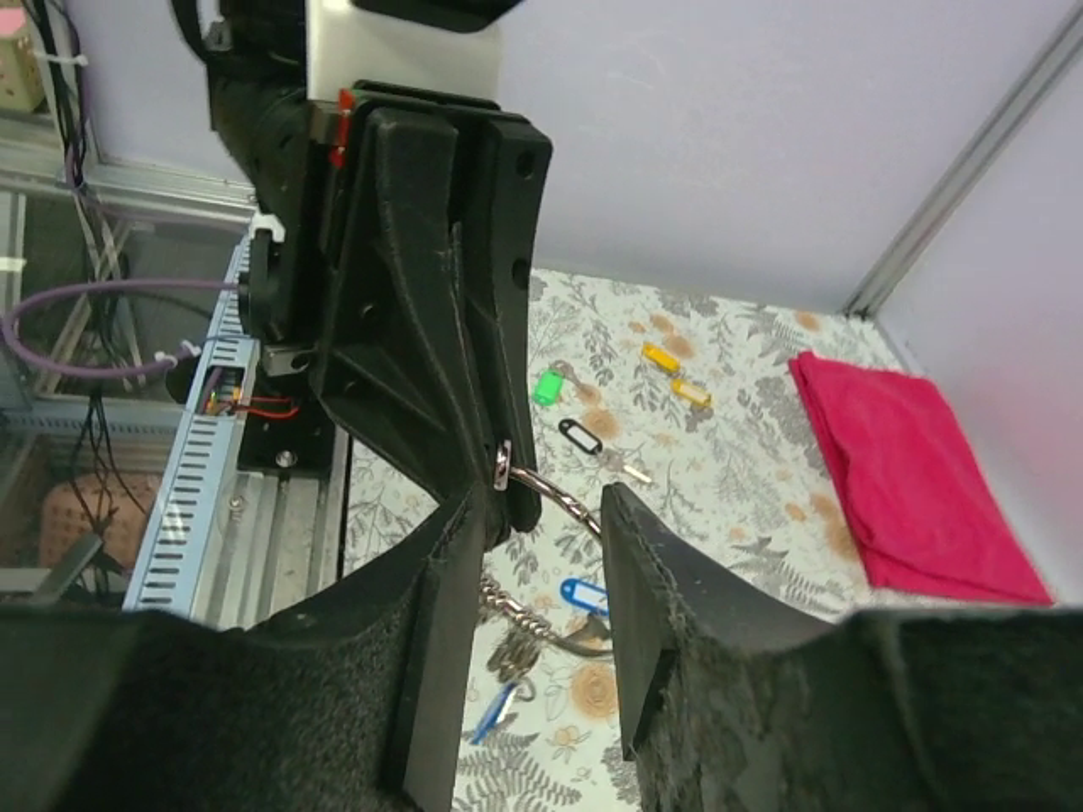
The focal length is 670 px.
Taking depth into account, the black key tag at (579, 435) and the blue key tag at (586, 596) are 0.166m apart.
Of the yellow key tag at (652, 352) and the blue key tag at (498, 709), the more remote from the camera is the yellow key tag.
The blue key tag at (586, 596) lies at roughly 0.519m from the camera.
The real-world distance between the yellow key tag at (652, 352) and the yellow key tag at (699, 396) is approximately 0.073m.
